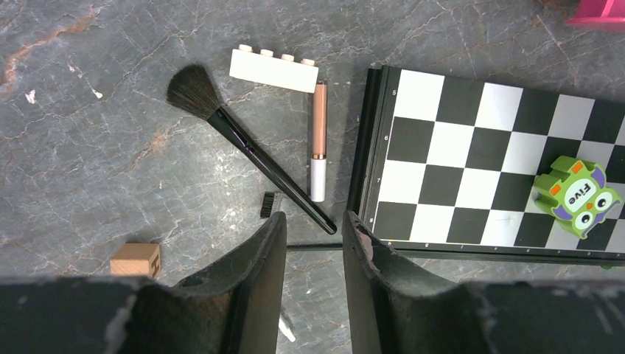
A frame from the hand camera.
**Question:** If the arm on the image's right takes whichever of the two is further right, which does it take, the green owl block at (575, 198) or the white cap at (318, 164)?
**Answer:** the green owl block

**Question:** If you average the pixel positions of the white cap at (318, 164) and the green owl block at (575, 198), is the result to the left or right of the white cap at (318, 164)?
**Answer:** right

